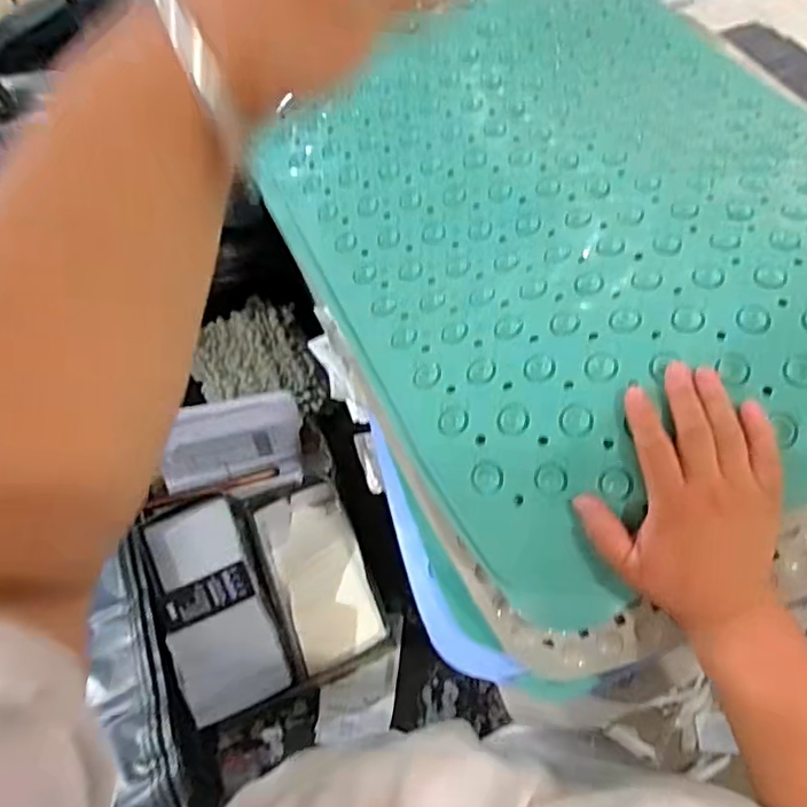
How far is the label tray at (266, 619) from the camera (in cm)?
69.8
